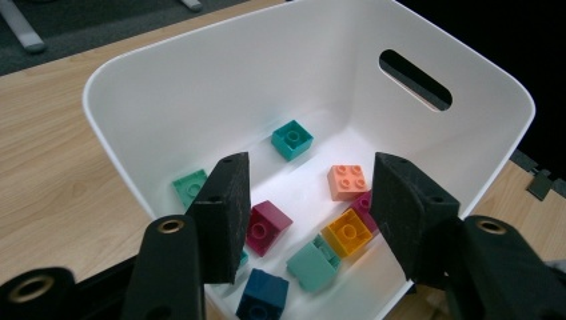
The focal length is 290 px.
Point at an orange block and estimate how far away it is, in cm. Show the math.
Pixel: (346, 180)
Opposite edges: (330, 185), (363, 178)
Span in the image = sqrt((363 - 330)^2 + (185 - 178)^2) = 34 px
True span ≈ 3.3 cm
Depth = focal length * true span / span in the image = 290 * 3.3 / 34 = 28.1 cm
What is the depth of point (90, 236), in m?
0.241
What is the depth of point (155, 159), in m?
0.224
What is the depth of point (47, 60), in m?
1.160
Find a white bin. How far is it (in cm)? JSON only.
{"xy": [190, 100], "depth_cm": 21.7}
